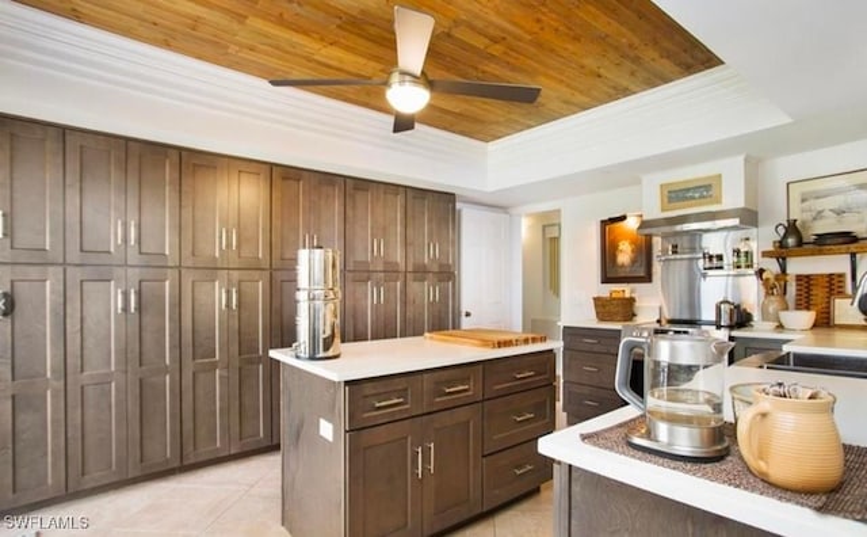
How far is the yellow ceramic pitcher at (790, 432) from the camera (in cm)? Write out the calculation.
Opposite edges: (736, 438), (841, 439)
True span ≈ 16.9 cm
Span in the image = √((841 − 736)² + (439 − 438)²) = 105 px
Focal length ≈ 450 px
Distance from the camera = focal length × true span / span in the image = 450 × 16.9 / 105 = 72.4 cm
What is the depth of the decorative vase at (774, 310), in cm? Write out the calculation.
Opposite edges: (777, 294), (777, 323)
True span ≈ 21.8 cm
Span in the image = 323 − 294 = 29 px
Distance from the camera = focal length × true span / span in the image = 450 × 21.8 / 29 = 338.3 cm
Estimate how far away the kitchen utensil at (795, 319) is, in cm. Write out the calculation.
Opposite edges: (779, 319), (815, 319)
True span ≈ 25.3 cm
Span in the image = 815 − 779 = 36 px
Distance from the camera = focal length × true span / span in the image = 450 × 25.3 / 36 = 316.2 cm
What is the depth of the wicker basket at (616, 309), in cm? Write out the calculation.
Opposite edges: (594, 308), (634, 309)
True span ≈ 38.7 cm
Span in the image = √((634 − 594)² + (309 − 308)²) = 40 px
Distance from the camera = focal length × true span / span in the image = 450 × 38.7 / 40 = 435.4 cm
